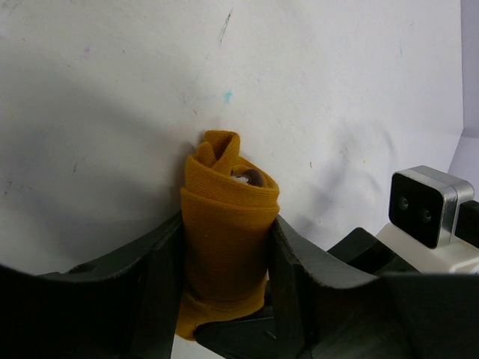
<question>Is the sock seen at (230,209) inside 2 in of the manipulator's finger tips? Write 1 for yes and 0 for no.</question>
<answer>1</answer>
